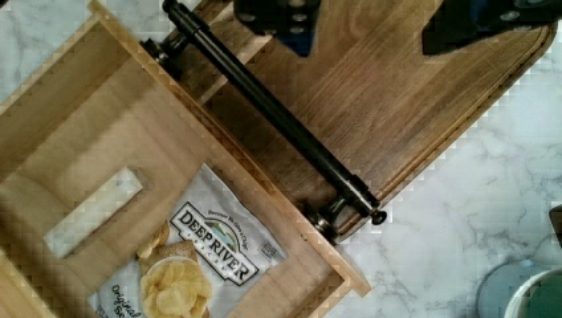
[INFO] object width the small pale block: 3cm.
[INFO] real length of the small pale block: 12cm.
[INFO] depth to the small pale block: 42cm.
